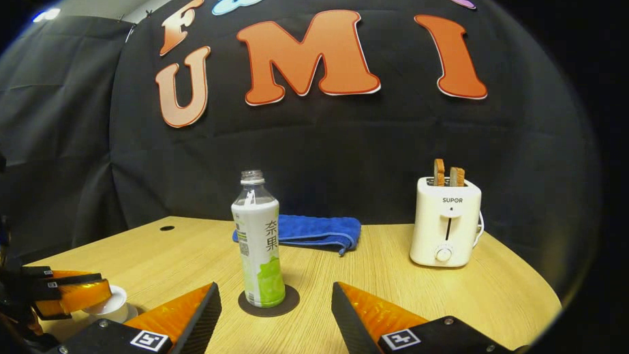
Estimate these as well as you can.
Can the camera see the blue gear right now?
No
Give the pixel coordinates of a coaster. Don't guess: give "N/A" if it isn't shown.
(272, 312)
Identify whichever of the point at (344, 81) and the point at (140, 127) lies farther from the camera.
Farther: the point at (140, 127)
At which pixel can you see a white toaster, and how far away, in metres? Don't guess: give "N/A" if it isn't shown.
(446, 223), 0.297 meters
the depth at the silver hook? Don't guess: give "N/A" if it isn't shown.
N/A
